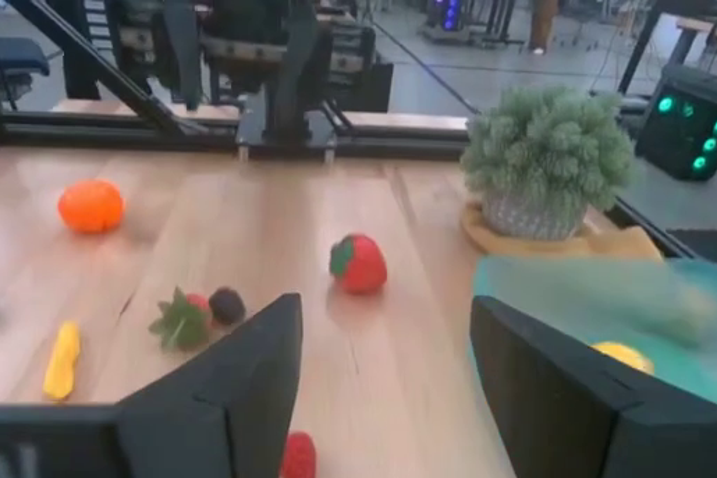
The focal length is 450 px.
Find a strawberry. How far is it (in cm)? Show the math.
Pixel: (357, 255)
Edge pixels: (358, 234), (358, 293)
Span in pixels = 293 − 234 = 59 px
Actual span ≈ 4.6 cm
Depth = focal length × actual span / span in pixels = 450 × 4.6 / 59 = 35.1 cm
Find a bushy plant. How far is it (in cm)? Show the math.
Pixel: (547, 153)
Edge pixels: (469, 136), (631, 162)
Span in pixels = √((631 − 469)² + (162 − 136)²) = 164 px
Actual span ≈ 13.4 cm
Depth = focal length × actual span / span in pixels = 450 × 13.4 / 164 = 36.8 cm
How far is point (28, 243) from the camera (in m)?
0.384
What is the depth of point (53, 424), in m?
0.034
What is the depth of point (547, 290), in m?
0.317
